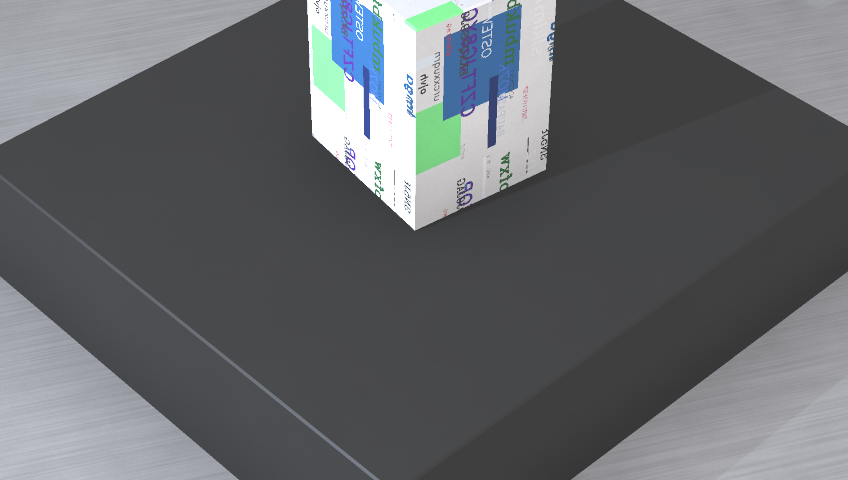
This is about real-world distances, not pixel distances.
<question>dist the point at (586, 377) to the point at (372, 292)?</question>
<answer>Approximately 0.080 m.</answer>
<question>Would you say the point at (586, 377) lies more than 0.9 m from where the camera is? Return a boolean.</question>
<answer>False</answer>
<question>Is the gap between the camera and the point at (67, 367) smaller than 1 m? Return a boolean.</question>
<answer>True</answer>
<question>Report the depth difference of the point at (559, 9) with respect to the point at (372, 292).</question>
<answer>Approximately 0.130 m.</answer>
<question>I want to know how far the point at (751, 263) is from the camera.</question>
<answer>Approximately 0.734 m.</answer>
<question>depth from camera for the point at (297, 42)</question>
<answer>Approximately 0.813 m.</answer>
